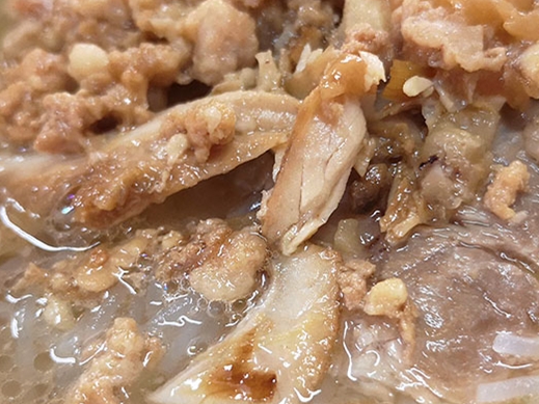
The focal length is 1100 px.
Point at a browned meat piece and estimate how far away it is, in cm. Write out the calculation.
Location: (162, 159)
Endpoints: (29, 209), (295, 105)
Size in the image = √((295 - 29)² + (209 - 105)²) = 286 px
Actual size ≈ 3.8 cm
Depth = focal length · actual size / size in the image = 1100 · 3.8 / 286 = 14.6 cm
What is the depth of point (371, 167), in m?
0.143
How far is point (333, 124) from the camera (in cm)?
13.7
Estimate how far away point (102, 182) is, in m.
0.148
